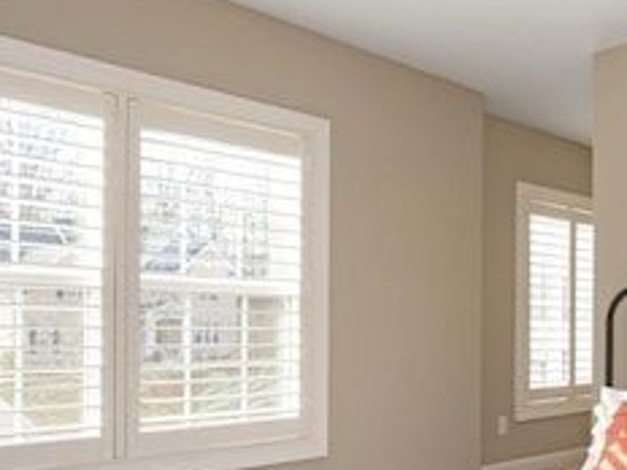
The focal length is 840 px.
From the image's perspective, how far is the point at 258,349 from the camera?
3.86 metres

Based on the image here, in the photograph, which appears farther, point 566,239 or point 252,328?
point 566,239

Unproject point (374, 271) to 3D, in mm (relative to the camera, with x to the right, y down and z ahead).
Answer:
(315, 184, 4277)

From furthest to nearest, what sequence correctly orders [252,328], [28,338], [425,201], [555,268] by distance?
[555,268] > [425,201] > [252,328] > [28,338]

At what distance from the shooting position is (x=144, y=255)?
3.58 m

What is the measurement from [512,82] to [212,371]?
2278 mm

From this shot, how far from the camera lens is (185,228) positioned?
3702 mm

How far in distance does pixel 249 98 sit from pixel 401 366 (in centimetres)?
149

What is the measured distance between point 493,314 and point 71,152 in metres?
2.71

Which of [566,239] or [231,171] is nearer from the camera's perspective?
[231,171]

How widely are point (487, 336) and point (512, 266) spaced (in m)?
0.51

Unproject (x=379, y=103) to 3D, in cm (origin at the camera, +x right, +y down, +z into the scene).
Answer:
(36, -65, 441)

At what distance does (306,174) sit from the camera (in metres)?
4.08

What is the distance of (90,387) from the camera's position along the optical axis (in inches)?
133

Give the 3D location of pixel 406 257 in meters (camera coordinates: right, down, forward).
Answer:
(0.49, 0.12, 4.42)

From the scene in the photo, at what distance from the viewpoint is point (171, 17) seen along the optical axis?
376 centimetres

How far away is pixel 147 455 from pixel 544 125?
3.34 meters

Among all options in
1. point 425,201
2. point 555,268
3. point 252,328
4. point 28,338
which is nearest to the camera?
point 28,338

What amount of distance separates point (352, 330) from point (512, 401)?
1.56 m

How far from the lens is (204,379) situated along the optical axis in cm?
369

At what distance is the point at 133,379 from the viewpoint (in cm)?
348

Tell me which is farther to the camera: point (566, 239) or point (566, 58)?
point (566, 239)

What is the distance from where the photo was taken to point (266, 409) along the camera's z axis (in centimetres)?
386
